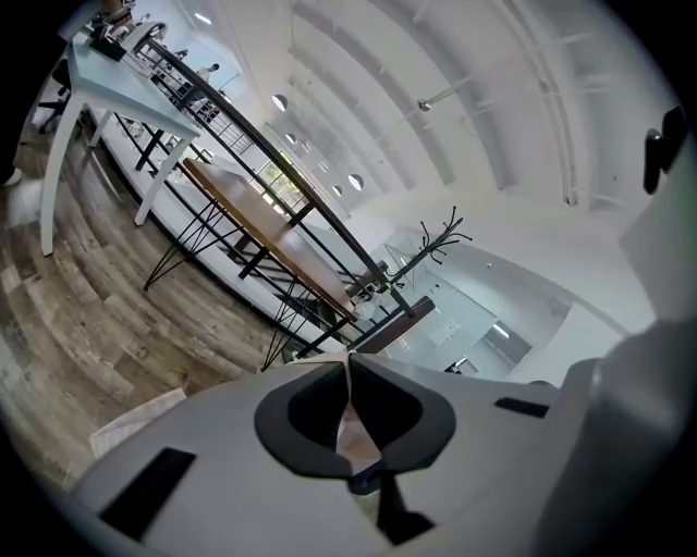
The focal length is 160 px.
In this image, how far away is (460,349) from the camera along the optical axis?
2832 mm

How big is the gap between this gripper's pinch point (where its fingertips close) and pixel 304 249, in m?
0.850

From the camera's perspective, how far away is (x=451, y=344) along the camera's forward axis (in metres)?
3.039

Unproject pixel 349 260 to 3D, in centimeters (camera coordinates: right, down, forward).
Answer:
(2.2, -28.6, 297.5)

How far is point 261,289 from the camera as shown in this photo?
1372mm

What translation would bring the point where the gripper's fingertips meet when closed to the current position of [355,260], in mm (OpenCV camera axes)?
(136, -346, 2935)

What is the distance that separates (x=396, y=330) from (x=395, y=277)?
101.3cm

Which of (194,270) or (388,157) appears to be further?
(388,157)

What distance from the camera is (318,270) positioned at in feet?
2.716

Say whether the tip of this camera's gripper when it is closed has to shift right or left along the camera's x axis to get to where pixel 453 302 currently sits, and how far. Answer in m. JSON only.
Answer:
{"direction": "right", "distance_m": 2.600}

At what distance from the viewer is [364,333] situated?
1.811 meters

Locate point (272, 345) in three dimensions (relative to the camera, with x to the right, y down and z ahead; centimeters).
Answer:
(-57.9, 53.6, 115.4)

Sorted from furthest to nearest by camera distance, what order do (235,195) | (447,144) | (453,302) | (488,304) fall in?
(453,302) → (488,304) → (447,144) → (235,195)

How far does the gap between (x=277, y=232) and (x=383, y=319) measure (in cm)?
148.2

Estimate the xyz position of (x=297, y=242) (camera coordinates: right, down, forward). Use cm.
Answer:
(-28.4, -19.5, 90.5)

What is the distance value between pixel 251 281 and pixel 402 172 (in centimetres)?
465.9

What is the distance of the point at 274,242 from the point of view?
0.579 m

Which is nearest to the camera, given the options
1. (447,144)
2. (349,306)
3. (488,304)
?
(349,306)

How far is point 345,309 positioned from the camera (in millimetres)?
745

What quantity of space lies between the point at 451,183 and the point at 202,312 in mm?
4711

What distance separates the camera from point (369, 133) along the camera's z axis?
3528 mm

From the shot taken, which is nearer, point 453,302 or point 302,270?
point 302,270

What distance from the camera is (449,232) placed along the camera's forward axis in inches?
42.43

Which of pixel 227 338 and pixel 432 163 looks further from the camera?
pixel 432 163

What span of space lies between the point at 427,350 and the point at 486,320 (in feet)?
4.733

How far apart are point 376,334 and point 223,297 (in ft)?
5.333

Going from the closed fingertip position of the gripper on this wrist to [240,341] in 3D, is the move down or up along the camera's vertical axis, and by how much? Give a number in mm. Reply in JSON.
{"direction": "down", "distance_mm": 376}
